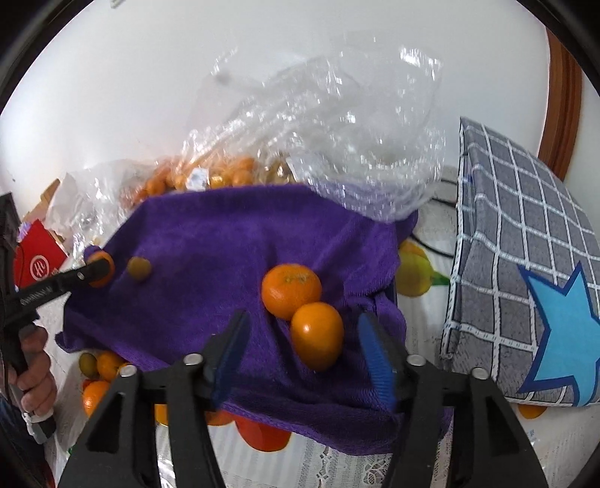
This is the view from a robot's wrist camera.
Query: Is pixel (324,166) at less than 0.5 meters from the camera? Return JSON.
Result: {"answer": true}
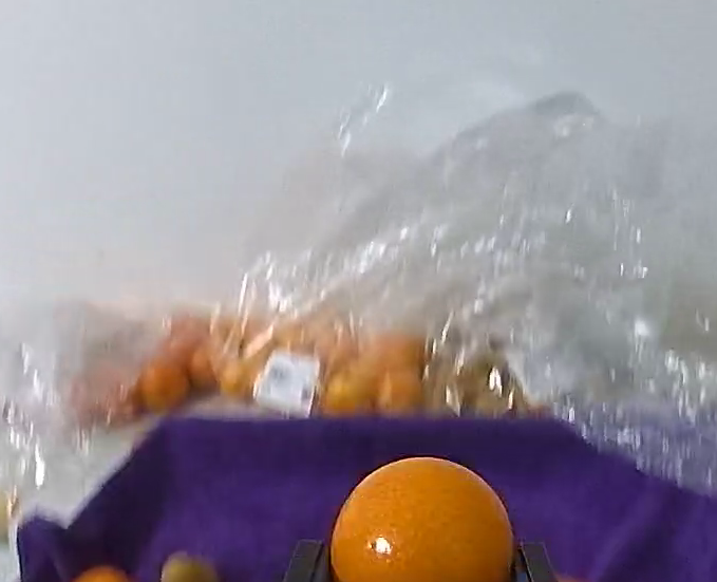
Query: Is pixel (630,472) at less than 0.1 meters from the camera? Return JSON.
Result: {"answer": false}
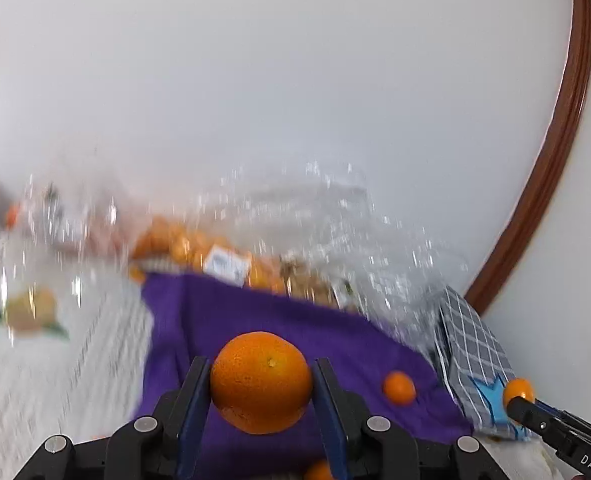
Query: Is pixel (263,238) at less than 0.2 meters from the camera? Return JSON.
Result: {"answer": false}
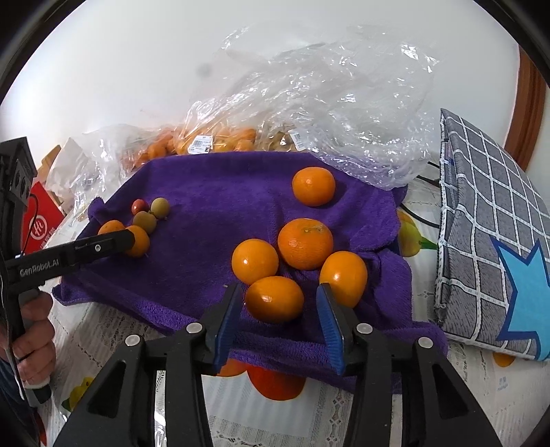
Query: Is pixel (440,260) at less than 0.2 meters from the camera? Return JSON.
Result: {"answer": true}
